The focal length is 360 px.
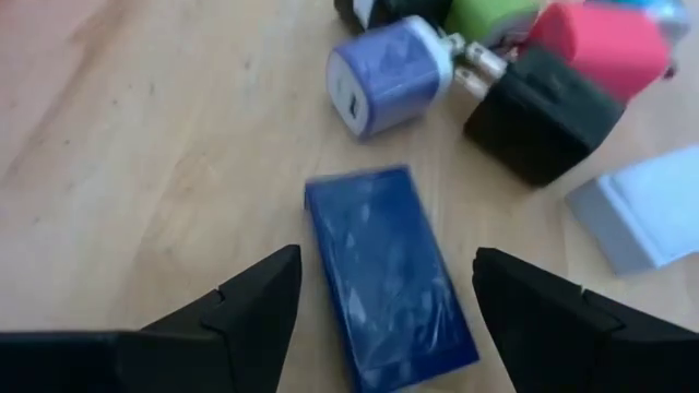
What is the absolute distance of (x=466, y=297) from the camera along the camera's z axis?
112mm

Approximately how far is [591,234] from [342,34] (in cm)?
12.6

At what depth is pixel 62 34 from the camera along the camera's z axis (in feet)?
0.441

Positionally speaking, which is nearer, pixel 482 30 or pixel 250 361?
pixel 250 361

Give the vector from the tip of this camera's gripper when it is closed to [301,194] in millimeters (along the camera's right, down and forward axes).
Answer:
(-27, -20, 11)

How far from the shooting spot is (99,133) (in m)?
0.119

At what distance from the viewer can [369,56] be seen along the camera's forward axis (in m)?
0.113

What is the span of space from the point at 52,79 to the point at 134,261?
7.7cm

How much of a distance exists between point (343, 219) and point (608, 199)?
93 mm

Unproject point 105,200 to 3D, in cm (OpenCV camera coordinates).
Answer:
(-7.7, 0.0, 11.1)

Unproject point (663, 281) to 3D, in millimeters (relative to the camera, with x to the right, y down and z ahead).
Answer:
(109, 29, 124)

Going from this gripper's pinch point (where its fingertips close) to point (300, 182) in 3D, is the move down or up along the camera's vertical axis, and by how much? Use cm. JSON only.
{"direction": "up", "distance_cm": 2.4}

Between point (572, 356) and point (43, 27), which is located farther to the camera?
point (43, 27)

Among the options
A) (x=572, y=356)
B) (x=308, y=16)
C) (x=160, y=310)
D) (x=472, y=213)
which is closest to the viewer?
(x=572, y=356)

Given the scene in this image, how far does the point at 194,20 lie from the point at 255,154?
7.0 cm

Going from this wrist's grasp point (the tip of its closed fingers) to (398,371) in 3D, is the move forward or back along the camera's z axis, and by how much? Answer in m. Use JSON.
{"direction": "back", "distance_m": 0.021}

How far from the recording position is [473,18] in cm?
13.6

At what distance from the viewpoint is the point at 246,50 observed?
142 mm

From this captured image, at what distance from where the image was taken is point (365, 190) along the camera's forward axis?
0.107 meters

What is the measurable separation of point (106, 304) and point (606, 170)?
7.05 inches

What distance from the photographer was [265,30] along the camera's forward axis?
148 millimetres

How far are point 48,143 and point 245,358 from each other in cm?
10.5

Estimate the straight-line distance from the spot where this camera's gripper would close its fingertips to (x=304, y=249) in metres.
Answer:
0.026

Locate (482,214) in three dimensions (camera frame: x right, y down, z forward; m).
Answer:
(0.046, 0.005, 0.125)

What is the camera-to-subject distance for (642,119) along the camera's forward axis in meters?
0.155

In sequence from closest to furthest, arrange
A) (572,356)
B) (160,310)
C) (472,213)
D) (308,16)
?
(572,356) < (160,310) < (472,213) < (308,16)

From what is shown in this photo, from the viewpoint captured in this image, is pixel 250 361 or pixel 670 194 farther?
pixel 670 194
